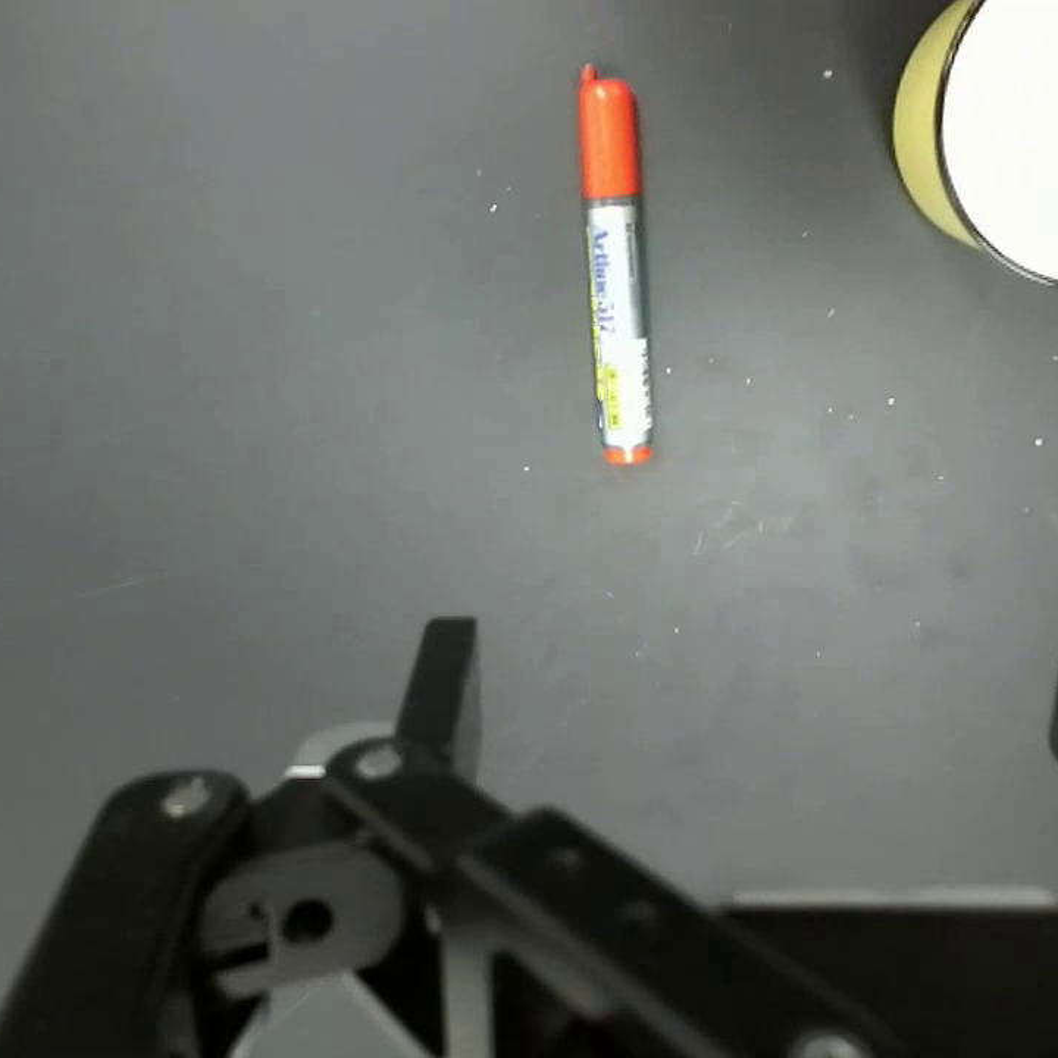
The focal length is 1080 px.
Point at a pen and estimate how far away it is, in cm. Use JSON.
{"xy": [616, 279], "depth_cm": 37.5}
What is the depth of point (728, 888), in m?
0.476
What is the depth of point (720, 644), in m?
0.437
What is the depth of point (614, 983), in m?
0.079
